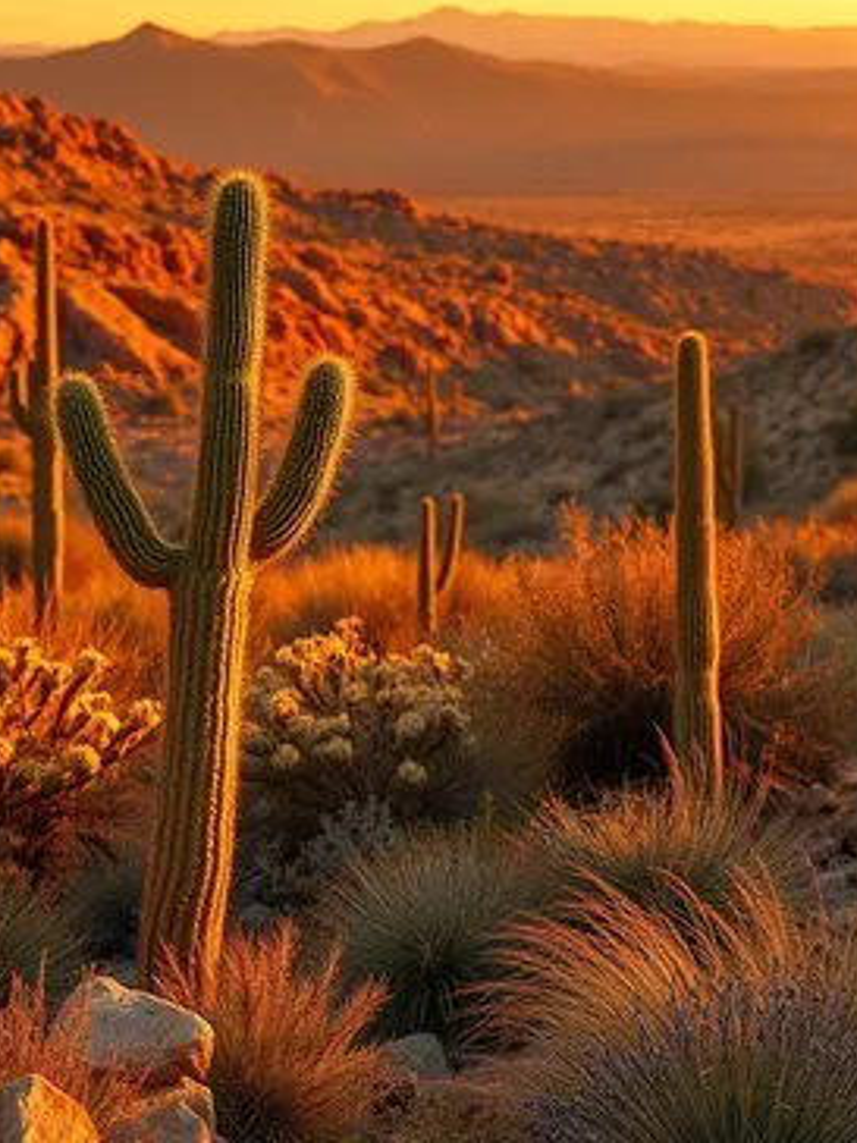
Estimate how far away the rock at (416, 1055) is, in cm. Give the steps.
Edges: (383, 1058), (447, 1058)
Real span ≈ 22.0 cm
Apparent span = 447 − 383 = 64 px
Focal length ≈ 2150 px
Depth = focal length × real span ÷ apparent span = 2150 × 22.0 ÷ 64 = 739.1 cm
